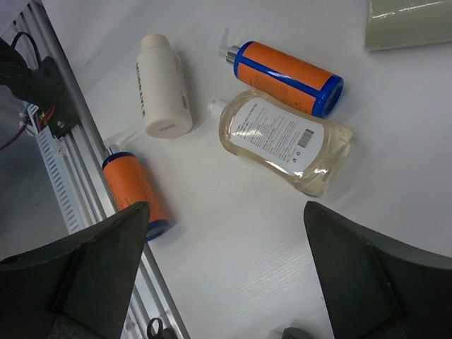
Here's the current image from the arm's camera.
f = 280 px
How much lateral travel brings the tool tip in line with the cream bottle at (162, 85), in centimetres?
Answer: 9.1 cm to the left
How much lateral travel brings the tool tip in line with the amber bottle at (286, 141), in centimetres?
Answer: 7.0 cm to the right
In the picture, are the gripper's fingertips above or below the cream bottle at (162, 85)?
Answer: below
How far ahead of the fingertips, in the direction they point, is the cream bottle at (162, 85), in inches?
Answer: ~10.4 in
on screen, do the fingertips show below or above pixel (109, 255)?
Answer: above
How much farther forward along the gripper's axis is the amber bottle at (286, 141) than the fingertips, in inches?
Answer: ~6.1 in
